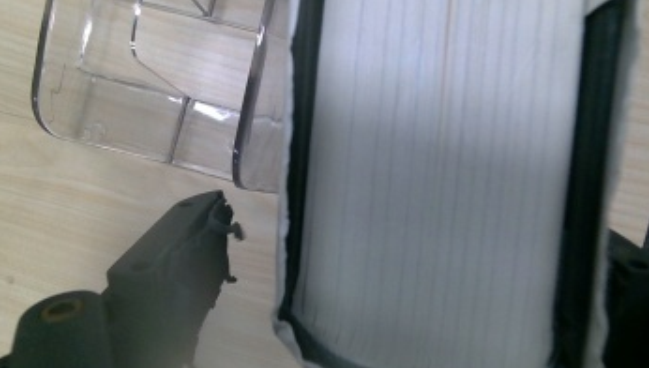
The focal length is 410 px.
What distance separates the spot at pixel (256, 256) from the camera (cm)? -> I'd say 26.9 cm.
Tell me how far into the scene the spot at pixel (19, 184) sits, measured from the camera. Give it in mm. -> Looks like 286 mm.
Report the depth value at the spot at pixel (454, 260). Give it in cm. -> Around 6.4 cm.
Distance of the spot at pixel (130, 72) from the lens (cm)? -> Somewhere near 28.0 cm.
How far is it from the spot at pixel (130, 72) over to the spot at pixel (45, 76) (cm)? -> 6.2 cm or so.
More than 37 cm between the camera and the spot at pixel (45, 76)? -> no
